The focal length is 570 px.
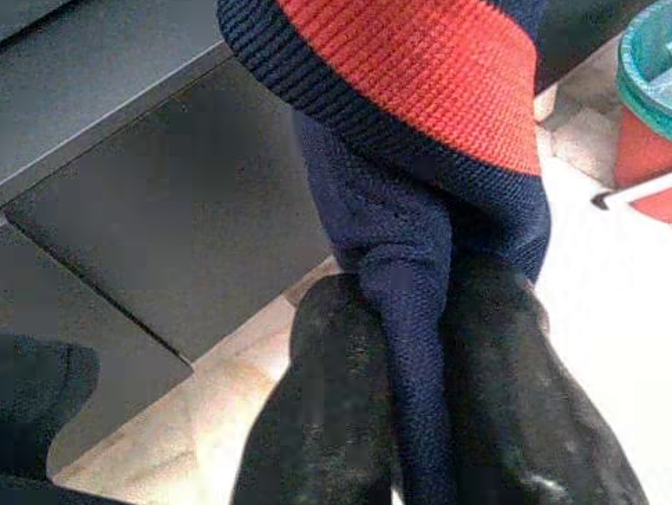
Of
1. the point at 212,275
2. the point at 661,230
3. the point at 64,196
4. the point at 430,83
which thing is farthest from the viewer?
the point at 661,230

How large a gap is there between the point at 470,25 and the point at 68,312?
52.7 centimetres

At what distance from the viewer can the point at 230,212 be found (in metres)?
0.569

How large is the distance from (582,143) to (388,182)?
1.057m

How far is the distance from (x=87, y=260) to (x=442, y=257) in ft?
1.581

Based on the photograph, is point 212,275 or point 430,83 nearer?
point 430,83

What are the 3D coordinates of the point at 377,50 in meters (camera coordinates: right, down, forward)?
(0.004, -0.021, 0.059)

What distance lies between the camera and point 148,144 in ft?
1.550

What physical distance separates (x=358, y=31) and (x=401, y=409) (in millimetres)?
43

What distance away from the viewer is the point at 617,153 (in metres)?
0.907

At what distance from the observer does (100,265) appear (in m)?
0.509

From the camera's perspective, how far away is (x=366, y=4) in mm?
57

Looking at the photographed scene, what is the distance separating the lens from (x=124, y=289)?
0.540 meters

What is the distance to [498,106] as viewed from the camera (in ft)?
0.211

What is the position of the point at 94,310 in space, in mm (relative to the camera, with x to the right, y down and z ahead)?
(-220, 53, 530)

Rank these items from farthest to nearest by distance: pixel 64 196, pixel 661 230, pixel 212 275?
pixel 661 230
pixel 212 275
pixel 64 196

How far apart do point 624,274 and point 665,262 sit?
66mm

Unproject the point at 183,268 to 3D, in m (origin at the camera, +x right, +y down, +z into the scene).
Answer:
(-0.151, 0.016, 0.574)

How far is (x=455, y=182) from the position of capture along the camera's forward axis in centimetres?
6.8

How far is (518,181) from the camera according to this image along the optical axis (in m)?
0.070

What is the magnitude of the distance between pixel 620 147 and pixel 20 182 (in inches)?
32.56

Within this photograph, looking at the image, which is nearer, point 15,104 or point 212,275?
point 15,104
